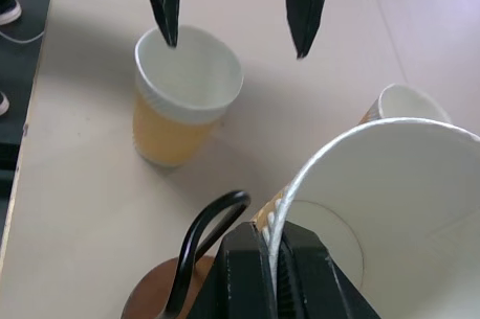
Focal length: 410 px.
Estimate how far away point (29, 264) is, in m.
0.26
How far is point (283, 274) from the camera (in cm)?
7.3
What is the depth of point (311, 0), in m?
0.21
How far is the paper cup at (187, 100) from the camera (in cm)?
29.7
